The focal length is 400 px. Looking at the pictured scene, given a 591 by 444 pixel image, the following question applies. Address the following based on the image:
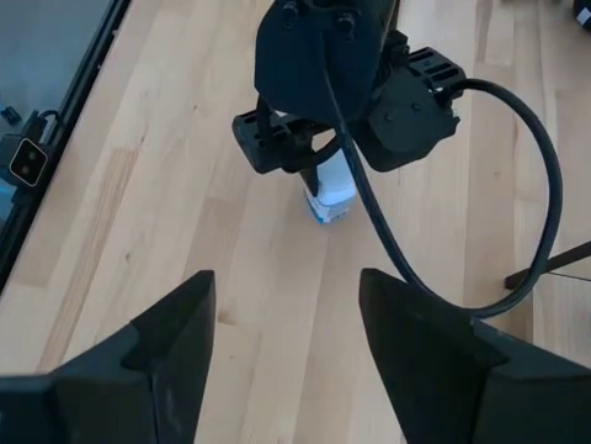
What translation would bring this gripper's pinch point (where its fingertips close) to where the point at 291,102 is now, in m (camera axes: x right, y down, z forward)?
(-0.002, -0.081, 0.103)

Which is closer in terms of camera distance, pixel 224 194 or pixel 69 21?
pixel 224 194

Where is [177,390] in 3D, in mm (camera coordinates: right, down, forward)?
(-21, 30, 69)

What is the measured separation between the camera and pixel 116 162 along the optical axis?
17.98 inches

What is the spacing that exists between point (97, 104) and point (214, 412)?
0.39 meters

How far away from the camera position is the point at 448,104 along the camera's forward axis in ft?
0.89

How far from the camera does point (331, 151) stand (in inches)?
11.72

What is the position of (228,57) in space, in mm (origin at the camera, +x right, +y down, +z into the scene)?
(-88, -216, 516)

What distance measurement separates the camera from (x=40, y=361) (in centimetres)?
37.5

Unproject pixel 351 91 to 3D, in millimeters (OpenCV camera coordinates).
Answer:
(27, -65, 201)

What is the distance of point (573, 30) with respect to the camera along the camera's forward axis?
1.779 feet

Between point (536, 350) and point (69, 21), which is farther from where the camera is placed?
point (69, 21)

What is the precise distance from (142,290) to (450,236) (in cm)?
32.8

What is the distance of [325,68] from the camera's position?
0.639 feet

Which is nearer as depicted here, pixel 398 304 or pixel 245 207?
pixel 398 304

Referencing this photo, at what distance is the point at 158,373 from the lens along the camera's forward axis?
0.194ft

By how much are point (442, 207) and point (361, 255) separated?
0.11 m

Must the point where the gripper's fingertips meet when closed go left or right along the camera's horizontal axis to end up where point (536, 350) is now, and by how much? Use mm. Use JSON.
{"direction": "right", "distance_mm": 39}

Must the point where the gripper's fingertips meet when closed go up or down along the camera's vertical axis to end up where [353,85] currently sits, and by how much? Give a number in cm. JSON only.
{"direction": "up", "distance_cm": 8.4}

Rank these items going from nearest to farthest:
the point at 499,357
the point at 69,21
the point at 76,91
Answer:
the point at 499,357 → the point at 76,91 → the point at 69,21

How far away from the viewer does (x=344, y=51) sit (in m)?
0.19

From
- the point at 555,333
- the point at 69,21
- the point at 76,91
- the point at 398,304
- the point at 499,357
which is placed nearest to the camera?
the point at 499,357

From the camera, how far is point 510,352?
67 millimetres

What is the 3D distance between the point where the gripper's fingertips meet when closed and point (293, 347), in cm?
30.0

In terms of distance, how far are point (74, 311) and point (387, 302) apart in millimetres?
396

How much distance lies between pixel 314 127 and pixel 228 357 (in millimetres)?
233

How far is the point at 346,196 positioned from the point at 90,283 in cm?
28.0
